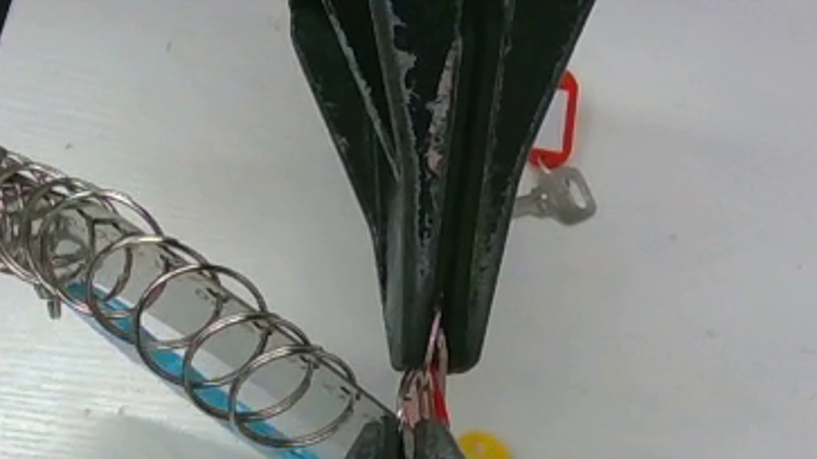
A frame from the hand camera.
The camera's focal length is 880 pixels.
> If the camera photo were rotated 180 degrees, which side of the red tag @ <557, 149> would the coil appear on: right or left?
right
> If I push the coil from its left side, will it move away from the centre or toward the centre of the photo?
toward the centre
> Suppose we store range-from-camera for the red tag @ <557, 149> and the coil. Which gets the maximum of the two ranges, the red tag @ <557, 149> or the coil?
the red tag
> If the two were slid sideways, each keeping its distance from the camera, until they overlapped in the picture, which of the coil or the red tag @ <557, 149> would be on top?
the coil
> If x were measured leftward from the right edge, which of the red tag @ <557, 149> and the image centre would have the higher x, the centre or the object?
the centre
